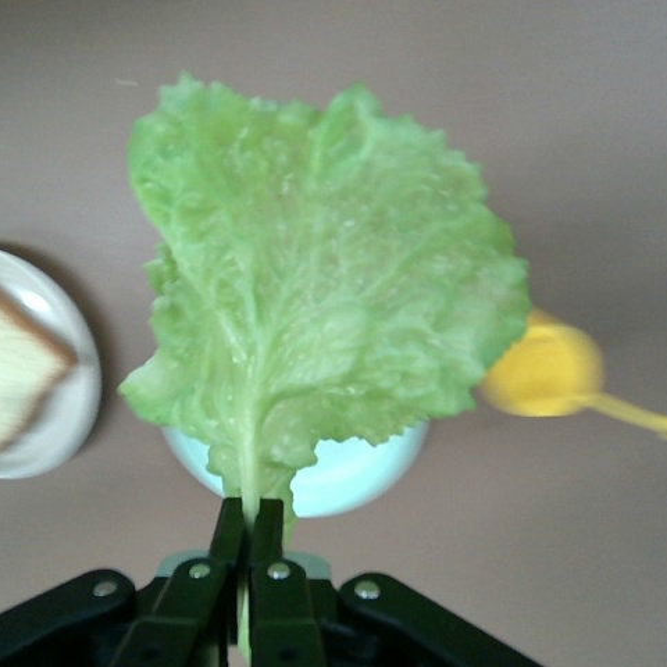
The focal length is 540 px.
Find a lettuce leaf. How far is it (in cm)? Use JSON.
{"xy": [338, 278], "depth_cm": 13.7}
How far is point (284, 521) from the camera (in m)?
0.147
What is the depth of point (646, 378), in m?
0.392
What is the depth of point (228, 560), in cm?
12.7
